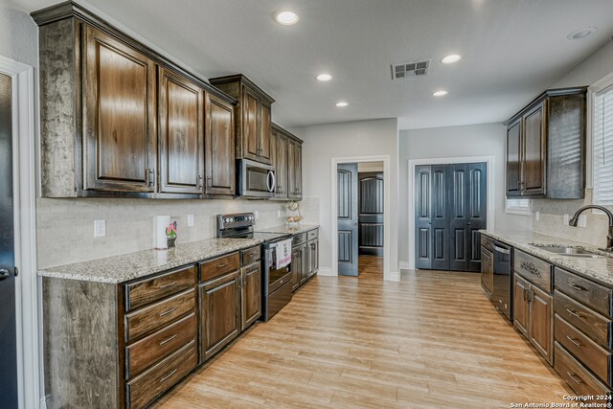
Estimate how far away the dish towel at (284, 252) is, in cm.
379.3
